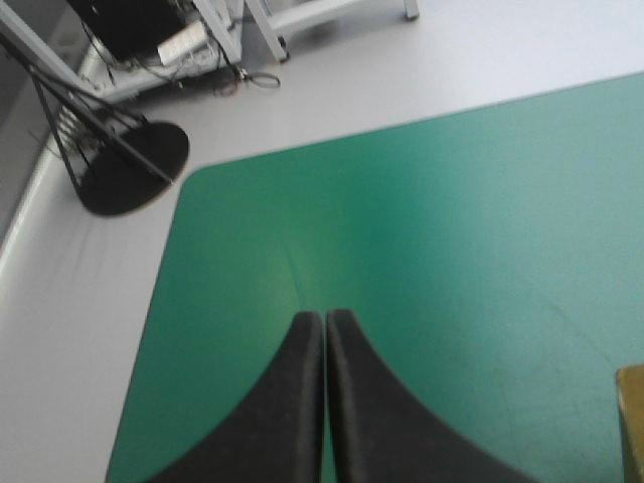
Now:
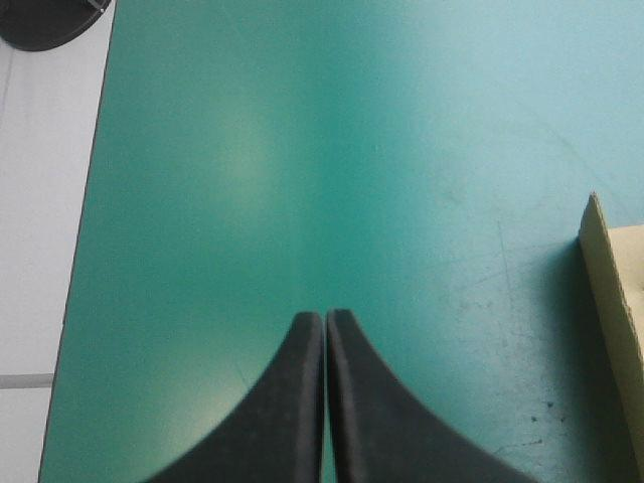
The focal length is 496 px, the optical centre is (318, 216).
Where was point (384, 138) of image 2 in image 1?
[397, 303]
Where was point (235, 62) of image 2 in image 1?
[273, 238]
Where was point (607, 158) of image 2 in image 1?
[595, 323]
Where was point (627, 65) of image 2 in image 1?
[605, 239]
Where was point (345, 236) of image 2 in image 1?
hidden
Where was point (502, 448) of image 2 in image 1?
out of view
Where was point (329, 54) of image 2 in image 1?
[350, 231]
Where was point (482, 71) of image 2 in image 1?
[478, 245]
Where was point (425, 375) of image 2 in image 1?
out of view
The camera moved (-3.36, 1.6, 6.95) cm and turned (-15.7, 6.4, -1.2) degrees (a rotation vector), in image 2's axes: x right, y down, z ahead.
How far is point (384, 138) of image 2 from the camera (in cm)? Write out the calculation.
In image 1: (397, 303)
Lens distortion: small
Without the rotation = (397, 303) rotated by (15.7, -6.4, 1.2) degrees = (340, 167)
Shift in x = 340 - 384 = -44 px
Pixels from centre = 340 - 318 = 22 px
Depth = (focal length · move right - pixels from centre · move ahead) / shift = (496 · (-3.36) - 22 · 6.95) / (-44) = (-1666.56 - 152.9) / (-44) = -1819.46 / (-44) = 41.4 cm
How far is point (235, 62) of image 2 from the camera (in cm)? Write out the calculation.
In image 1: (273, 238)
Lens distortion: small
Without the rotation = (273, 238) rotated by (15.7, -6.4, 1.2) degrees = (215, 97)
Shift in y = 97 - 62 = 35 px
Pixels from centre = 97 - 216 = -119 px
Depth = (focal length · move down - pixels from centre · move ahead) / shift = (496 · 1.6 - (-119) · 6.95) / 35 = (793.6 - (-827.05)) / 35 = 1620.65 / 35 = 46.3 cm
